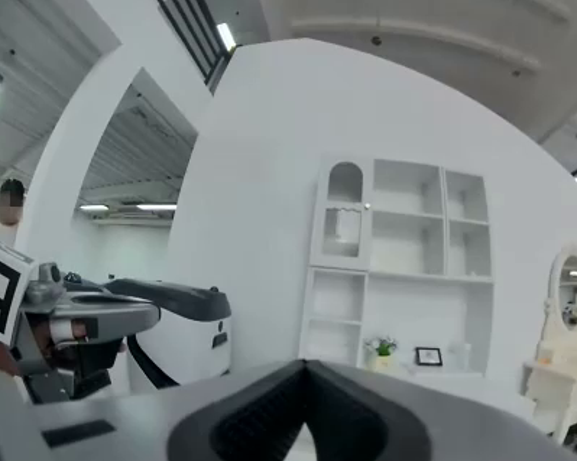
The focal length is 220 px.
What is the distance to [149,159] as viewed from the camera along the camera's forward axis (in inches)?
107.35

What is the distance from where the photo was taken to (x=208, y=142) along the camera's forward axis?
177.9 cm

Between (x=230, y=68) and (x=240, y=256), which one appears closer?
(x=240, y=256)

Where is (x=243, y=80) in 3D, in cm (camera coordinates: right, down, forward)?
(-45.8, -148.5, 195.2)

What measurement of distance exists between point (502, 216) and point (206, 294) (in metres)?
1.912

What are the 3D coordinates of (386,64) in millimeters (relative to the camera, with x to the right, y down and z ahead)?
(894, -1616, 1715)

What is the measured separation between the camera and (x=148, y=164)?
284.8 cm

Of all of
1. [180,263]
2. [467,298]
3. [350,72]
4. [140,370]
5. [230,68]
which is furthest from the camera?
[230,68]

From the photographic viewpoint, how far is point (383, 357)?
0.930 metres

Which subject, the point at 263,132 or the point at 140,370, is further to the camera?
the point at 263,132

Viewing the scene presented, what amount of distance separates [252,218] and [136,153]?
2325mm

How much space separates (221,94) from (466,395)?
9.179ft

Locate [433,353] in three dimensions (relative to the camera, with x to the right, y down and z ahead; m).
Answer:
(0.829, 0.701, 0.980)

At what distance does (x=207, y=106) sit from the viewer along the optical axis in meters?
1.936

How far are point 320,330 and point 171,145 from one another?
2524mm

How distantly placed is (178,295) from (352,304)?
0.911 m

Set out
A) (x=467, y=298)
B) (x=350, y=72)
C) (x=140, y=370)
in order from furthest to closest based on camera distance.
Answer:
(x=350, y=72) > (x=467, y=298) > (x=140, y=370)

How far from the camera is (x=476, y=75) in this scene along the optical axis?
2.459 m

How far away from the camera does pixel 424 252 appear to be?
3.838 feet

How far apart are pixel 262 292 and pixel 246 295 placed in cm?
10.9

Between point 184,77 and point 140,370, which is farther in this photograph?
point 184,77

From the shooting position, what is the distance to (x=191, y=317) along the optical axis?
2.698 ft

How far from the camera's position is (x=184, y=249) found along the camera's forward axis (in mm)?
1534
